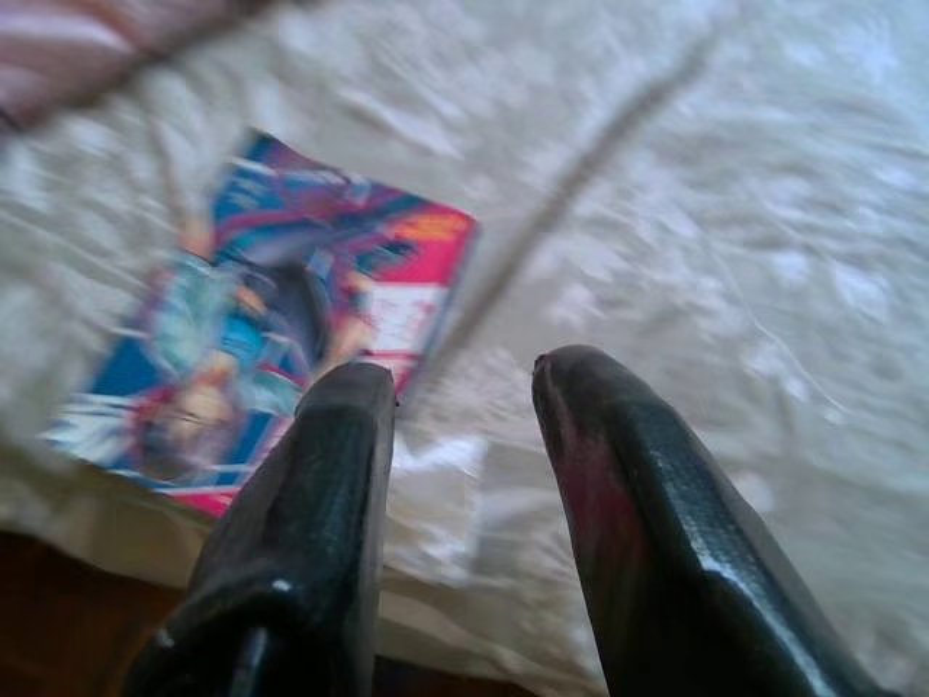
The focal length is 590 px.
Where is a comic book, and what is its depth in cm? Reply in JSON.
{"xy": [321, 267], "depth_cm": 32.9}
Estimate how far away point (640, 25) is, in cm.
43.2
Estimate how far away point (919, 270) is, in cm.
34.4
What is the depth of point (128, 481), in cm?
27.9
